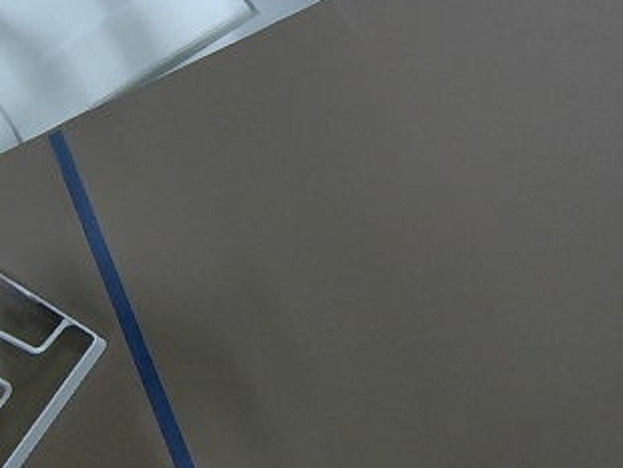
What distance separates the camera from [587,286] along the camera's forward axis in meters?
0.528

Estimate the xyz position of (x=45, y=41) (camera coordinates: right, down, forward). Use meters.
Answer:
(-0.220, -0.161, 0.811)

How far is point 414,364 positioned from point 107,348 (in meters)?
0.183

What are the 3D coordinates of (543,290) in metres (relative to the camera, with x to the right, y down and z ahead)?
(0.135, 0.033, 0.533)

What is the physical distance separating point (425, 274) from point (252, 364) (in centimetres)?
11.3

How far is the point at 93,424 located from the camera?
0.559 metres

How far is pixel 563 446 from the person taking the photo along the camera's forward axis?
497mm

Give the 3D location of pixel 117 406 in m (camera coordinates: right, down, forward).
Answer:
(-0.110, 0.099, 0.560)

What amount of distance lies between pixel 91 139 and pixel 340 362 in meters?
0.230

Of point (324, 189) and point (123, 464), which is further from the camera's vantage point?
point (324, 189)

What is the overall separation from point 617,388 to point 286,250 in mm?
212

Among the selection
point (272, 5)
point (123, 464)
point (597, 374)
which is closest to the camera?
point (597, 374)

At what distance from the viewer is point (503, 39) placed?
1.980 ft

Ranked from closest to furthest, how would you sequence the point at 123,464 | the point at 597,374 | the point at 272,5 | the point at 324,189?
the point at 597,374
the point at 123,464
the point at 324,189
the point at 272,5

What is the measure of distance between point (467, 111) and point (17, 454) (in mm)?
332

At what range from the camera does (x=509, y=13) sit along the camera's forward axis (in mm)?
610

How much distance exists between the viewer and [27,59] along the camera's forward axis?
807 mm

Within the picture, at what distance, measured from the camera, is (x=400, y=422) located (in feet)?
1.710

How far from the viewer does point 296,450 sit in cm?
52.8

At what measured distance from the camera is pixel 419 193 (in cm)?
57.3

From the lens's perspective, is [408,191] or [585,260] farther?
[408,191]

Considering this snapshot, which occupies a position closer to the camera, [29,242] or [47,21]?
[29,242]

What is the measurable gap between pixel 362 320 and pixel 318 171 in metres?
0.103
